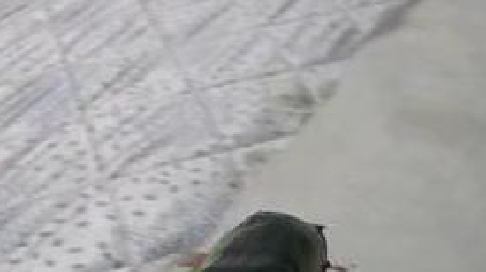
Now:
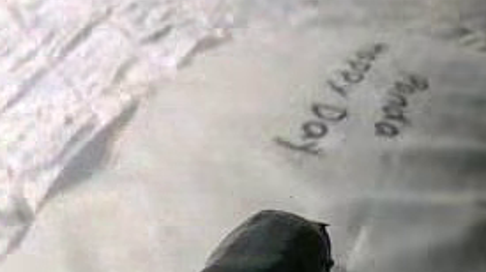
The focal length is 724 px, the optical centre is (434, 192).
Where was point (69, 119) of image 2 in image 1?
[334, 24]
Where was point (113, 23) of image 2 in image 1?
out of view
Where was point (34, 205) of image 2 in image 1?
[315, 91]
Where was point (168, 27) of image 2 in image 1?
out of view
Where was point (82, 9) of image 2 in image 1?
out of view
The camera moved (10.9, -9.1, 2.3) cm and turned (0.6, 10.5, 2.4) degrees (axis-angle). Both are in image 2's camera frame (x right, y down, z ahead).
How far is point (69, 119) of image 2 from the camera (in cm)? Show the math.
Match in image 1: (334, 24)
Lens distortion: small
Without the rotation = (334, 24) rotated by (-0.6, -10.5, -2.4) degrees = (187, 32)
Disparity in x = 187 - 69 = 118 px
Pixels from centre = 187 - 434 = -247 px
Depth = (focal length * move right - pixels from centre * move ahead) / disparity = (724 * 10.9 - (-247) * 2.3) / 118 = (7891.6 - (-568.1)) / 118 = 8459.7 / 118 = 71.7 cm
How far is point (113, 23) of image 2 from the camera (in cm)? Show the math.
Match in image 1: out of view, so can't triangulate
Depth by eye ~ 87.2 cm
